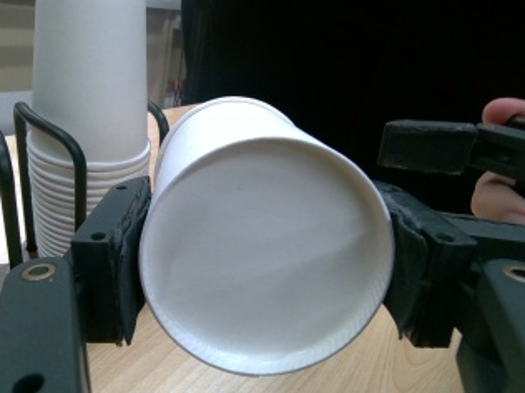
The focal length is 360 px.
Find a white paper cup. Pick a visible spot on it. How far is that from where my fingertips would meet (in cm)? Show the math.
Where the fingertips would meet: pixel (246, 223), depth ≈ 11.4 cm
White paper cup: pixel (268, 242), depth ≈ 8.5 cm
Ahead = object depth − fingertip depth = 8.5 − 11.4 = -2.9 cm
Right of the fingertips ≈ 0.3 cm
Down from the fingertips ≈ 0.3 cm
Straight-line distance = √(ahead² + right² + down²) = √((-2.9)² + 0.3² + 0.3²) = 2.9 cm
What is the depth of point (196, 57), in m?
1.542
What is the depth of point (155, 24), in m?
1.718
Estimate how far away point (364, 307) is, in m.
0.086
